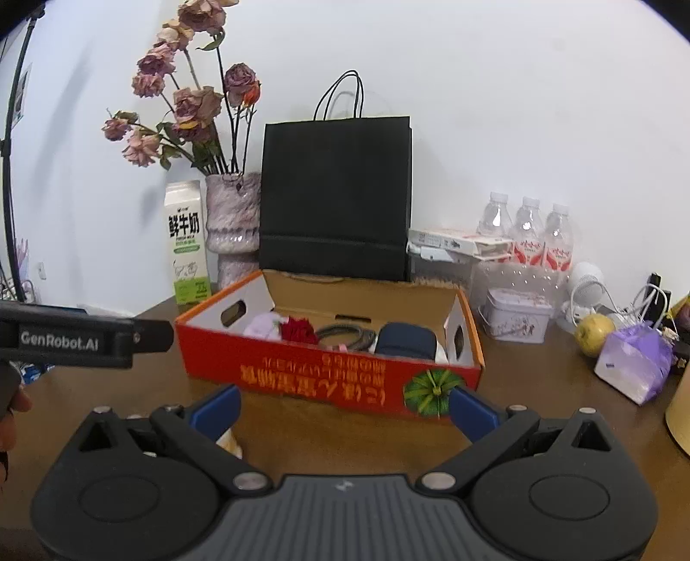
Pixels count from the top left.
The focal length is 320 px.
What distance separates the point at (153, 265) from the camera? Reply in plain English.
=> The distance between the lens and the point at (153, 265) is 76.1 cm.
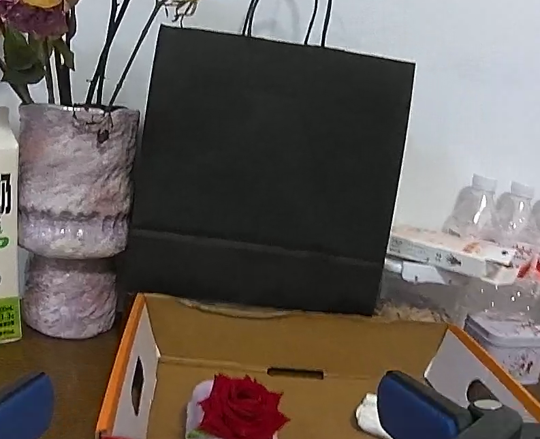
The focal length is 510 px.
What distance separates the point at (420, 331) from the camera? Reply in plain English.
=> The distance between the lens and the point at (420, 331) is 50.5 cm.
